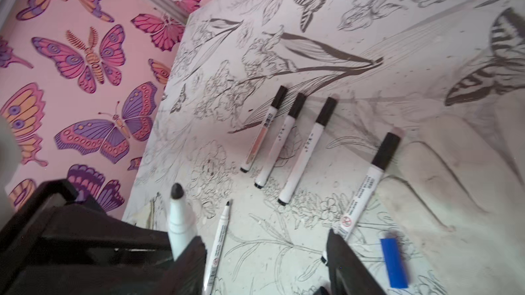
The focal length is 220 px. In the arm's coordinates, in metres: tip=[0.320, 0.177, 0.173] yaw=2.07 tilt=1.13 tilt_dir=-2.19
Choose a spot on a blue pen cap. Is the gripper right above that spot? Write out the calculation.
Blue pen cap: at (397, 277)
Spot straight below the gripper: (384, 251)
Error right in the image ~ 0.007 m
Error up in the image ~ -0.017 m
Image right, in the arm's axes = (cos(yaw), sin(yaw)) = (cos(2.07), sin(2.07)) = (-0.479, 0.878)
Image up, in the arm's axes = (-sin(yaw), cos(yaw)) = (-0.878, -0.479)
Move = error right * image right + error up * image up = 0.007 * (-0.479, 0.878) + (-0.017) * (-0.878, -0.479) = (0.012, 0.014) m
Target = tip + move = (0.320, 0.177) + (0.012, 0.014) = (0.332, 0.191) m
Length of the move = sqrt(0.012**2 + 0.014**2) = 0.018 m
Lined up (within 0.02 m)? 0.018 < 0.02, so yes
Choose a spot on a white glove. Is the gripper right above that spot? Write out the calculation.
White glove: at (499, 233)
Spot straight below the gripper: (384, 251)
Error right in the image ~ 0.078 m
Error up in the image ~ 0.012 m
Image right, in the arm's axes = (cos(yaw), sin(yaw)) = (cos(2.07), sin(2.07)) = (-0.479, 0.878)
Image up, in the arm's axes = (-sin(yaw), cos(yaw)) = (-0.878, -0.479)
Move = error right * image right + error up * image up = 0.078 * (-0.479, 0.878) + 0.012 * (-0.878, -0.479) = (-0.048, 0.063) m
Target = tip + move = (0.320, 0.177) + (-0.048, 0.063) = (0.272, 0.240) m
Length of the move = sqrt((-0.048)**2 + 0.063**2) = 0.079 m
Lined up (within 0.02 m)? 0.079 >= 0.02, so no
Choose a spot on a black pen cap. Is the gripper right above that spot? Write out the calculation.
Black pen cap: at (389, 146)
Spot straight below the gripper: (384, 251)
Error right in the image ~ 0.025 m
Error up in the image ~ 0.084 m
Image right, in the arm's axes = (cos(yaw), sin(yaw)) = (cos(2.07), sin(2.07)) = (-0.479, 0.878)
Image up, in the arm's axes = (-sin(yaw), cos(yaw)) = (-0.878, -0.479)
Move = error right * image right + error up * image up = 0.025 * (-0.479, 0.878) + 0.084 * (-0.878, -0.479) = (-0.086, -0.018) m
Target = tip + move = (0.320, 0.177) + (-0.086, -0.018) = (0.234, 0.159) m
Length of the move = sqrt((-0.086)**2 + (-0.018)**2) = 0.088 m
Lined up (within 0.02 m)? 0.088 >= 0.02, so no
